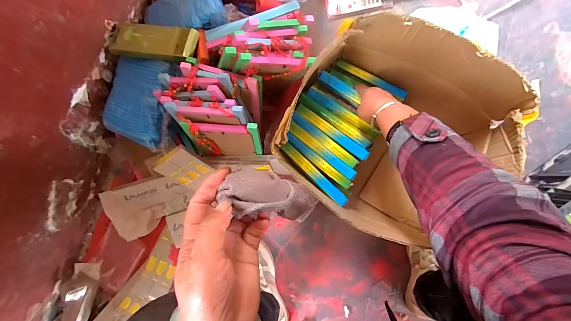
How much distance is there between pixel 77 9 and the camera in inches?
21.34

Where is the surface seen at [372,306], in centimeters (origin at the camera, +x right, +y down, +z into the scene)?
(22.4, 37.4, 66.3)

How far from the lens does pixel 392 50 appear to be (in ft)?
1.751

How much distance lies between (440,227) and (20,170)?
2.517 feet

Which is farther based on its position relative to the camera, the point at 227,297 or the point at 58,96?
the point at 58,96

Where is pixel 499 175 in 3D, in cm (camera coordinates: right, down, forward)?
(21.5, 1.6, 26.4)

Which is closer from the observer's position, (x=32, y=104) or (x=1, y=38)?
(x=1, y=38)

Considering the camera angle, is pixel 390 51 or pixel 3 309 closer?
pixel 390 51

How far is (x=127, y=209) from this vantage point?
0.695 m

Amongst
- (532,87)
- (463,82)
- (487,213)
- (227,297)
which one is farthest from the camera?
(463,82)

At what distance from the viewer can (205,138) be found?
55.8cm

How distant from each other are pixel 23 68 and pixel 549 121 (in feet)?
3.771

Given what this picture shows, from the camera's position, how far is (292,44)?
0.515 metres

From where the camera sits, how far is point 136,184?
2.091 feet

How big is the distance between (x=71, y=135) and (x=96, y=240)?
0.333 m

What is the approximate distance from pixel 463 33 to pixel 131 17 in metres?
0.776

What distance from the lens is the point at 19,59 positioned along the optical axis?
47.8 cm

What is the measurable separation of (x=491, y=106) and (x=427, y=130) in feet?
0.907

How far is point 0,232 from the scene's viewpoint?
0.540 metres

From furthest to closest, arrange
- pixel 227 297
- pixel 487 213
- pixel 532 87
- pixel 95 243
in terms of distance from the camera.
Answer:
pixel 95 243
pixel 532 87
pixel 487 213
pixel 227 297

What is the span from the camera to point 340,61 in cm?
63.5

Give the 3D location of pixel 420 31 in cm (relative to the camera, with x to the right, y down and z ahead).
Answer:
(22.9, -21.8, 44.7)

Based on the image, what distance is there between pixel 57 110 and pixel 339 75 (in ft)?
2.108
